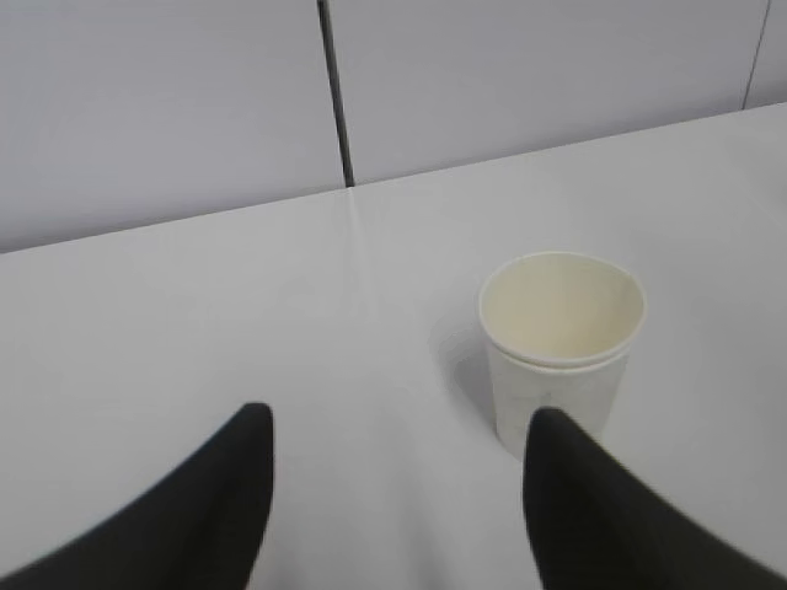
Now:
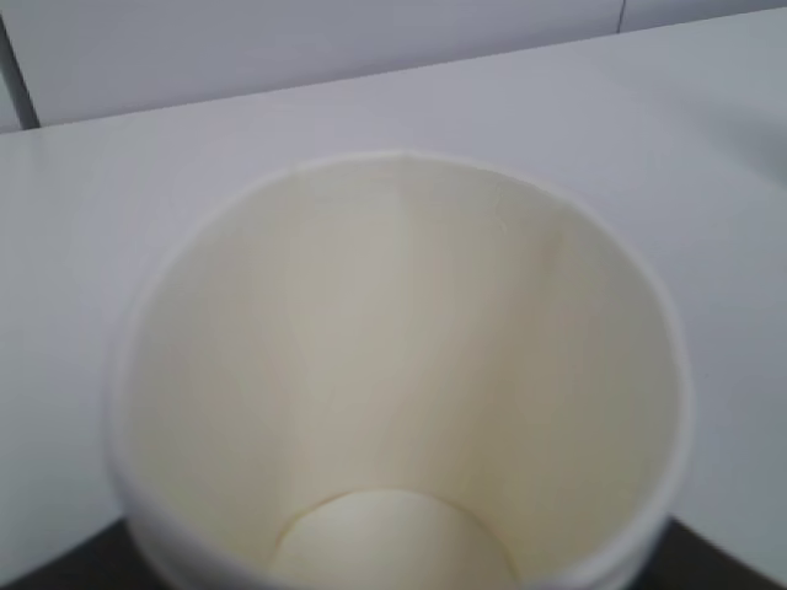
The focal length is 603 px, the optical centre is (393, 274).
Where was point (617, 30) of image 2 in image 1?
[743, 103]
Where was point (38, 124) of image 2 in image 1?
[353, 182]
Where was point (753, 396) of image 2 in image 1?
[748, 356]
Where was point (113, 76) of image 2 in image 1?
[395, 157]
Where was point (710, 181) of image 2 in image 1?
[770, 236]
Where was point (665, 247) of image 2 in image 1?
[726, 277]
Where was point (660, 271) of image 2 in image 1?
[718, 291]
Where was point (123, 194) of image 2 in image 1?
[412, 232]
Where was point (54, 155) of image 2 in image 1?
[369, 206]
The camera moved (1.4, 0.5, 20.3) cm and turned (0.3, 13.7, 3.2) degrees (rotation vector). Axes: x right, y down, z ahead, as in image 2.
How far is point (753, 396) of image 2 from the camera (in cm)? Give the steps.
Match in image 1: (748, 356)
Lens distortion: small
Corrected for the turn = (748, 356) rotated by (-0.3, -13.7, -3.2) degrees = (579, 337)
Parallax in x = 579 - 753 = -174 px
Pixels from centre = 579 - 393 = 186 px
Depth = (focal length × move right - pixels from centre × move ahead) / parallax = (603 × 1.4 - 186 × 20.3) / (-174) = (844.2 - 3775.8) / (-174) = -2931.6 / (-174) = 16.8 cm
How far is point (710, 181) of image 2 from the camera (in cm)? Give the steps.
Match in image 1: (770, 236)
Lens distortion: small
Corrected for the turn = (770, 236) rotated by (-0.3, -13.7, -3.2) degrees = (590, 228)
Parallax in x = 590 - 710 = -120 px
Pixels from centre = 590 - 393 = 197 px
Depth = (focal length × move right - pixels from centre × move ahead) / parallax = (603 × 1.4 - 197 × 20.3) / (-120) = (844.2 - 3999.1) / (-120) = -3154.9 / (-120) = 26.3 cm
